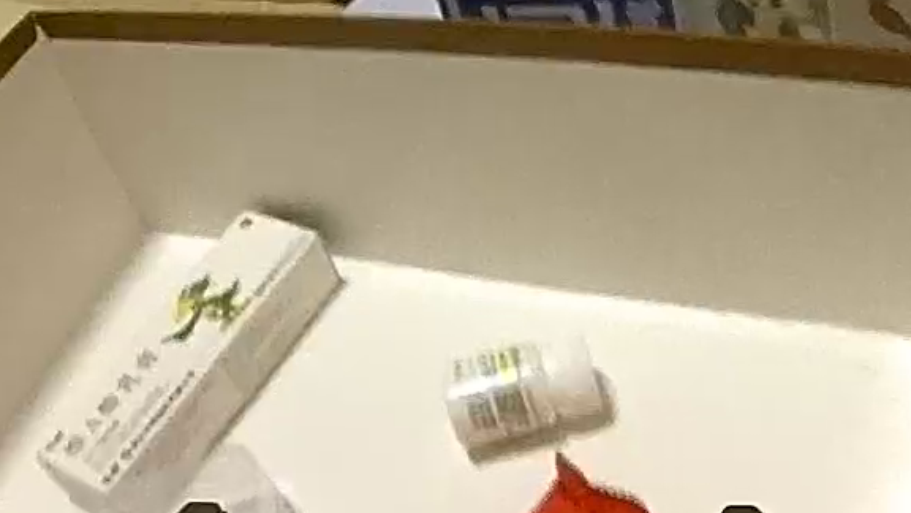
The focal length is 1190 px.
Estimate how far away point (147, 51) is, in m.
0.408
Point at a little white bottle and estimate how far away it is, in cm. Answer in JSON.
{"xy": [513, 396], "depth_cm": 36.4}
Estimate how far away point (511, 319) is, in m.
0.416
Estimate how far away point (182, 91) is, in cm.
41.7
